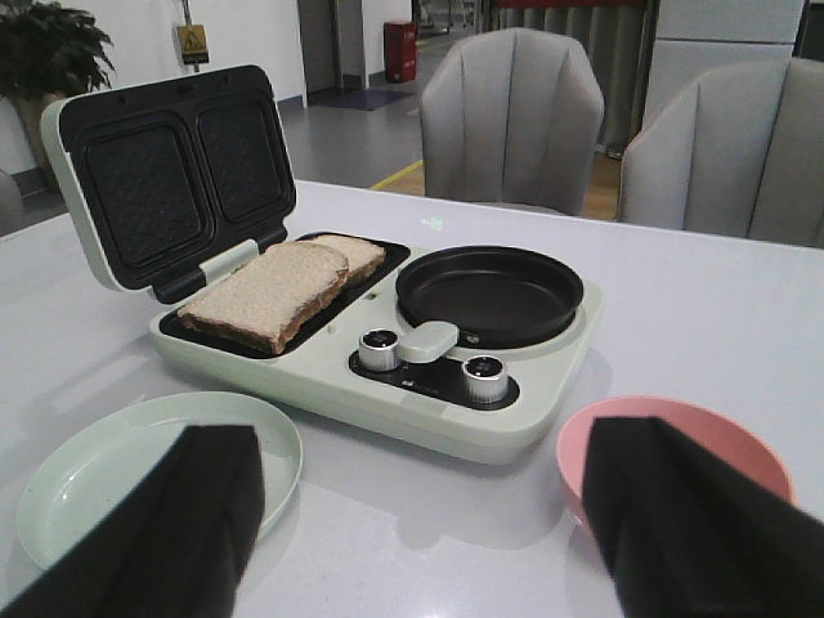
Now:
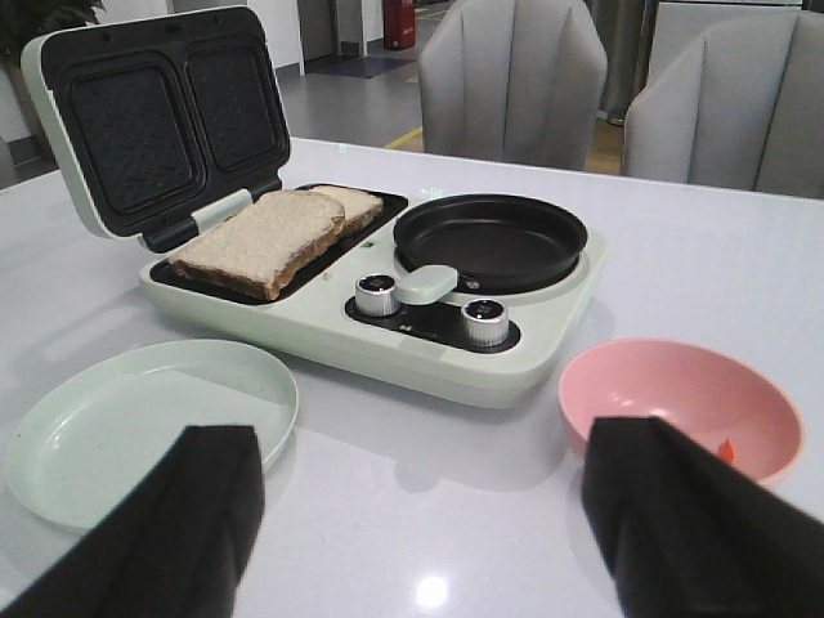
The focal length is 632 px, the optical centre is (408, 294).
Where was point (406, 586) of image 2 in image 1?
out of view
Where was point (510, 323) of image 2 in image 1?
[509, 379]
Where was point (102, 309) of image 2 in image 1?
[110, 357]
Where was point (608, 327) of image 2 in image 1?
[605, 379]
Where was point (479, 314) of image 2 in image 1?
[479, 372]
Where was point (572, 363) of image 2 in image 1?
[569, 422]
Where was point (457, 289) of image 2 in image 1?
[458, 344]
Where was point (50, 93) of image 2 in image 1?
[67, 154]
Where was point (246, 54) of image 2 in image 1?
[254, 110]
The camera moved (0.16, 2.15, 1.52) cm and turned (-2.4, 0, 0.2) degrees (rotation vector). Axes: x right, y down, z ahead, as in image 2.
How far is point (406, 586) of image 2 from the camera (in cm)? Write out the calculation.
Same point in image 1: out of view, so can't triangulate
Estimated depth ≈ 33.9 cm
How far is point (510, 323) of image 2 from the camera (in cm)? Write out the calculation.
Same point in image 1: (509, 379)
Lens distortion: small
Without the rotation = (509, 379) rotated by (2.4, 0, -0.2) degrees = (509, 352)
Disparity in y = 352 - 323 = 29 px
Pixels from centre = 352 - 294 = 58 px
Depth = (focal length × move down - pixels from centre × move ahead) / disparity = (632 × 2.15 - 58 × 1.52) / 29 = (1358.8 - 88.16) / 29 = 1270.64 / 29 = 43.8 cm
